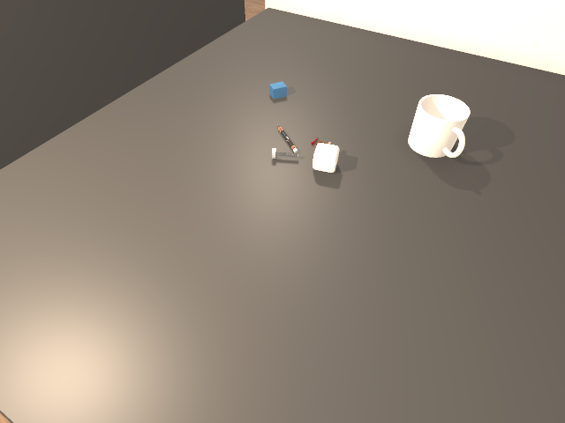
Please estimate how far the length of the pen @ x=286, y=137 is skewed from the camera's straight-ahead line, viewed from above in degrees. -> 24
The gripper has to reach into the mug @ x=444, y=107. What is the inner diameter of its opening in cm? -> 8.0
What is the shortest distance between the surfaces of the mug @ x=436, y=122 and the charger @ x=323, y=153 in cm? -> 15.2
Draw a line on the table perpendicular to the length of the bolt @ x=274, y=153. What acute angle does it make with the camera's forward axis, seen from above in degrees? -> 5
